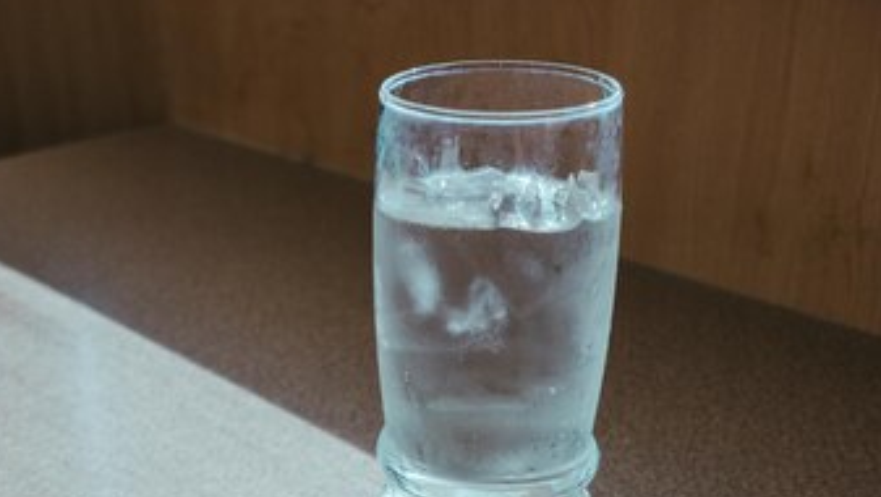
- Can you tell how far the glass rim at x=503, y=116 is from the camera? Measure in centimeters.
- Estimated at 55.7 cm.
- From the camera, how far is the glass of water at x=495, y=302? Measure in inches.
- The camera is 22.7 in from the glass of water at x=495, y=302.
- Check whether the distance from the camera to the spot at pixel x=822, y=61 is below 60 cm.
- no
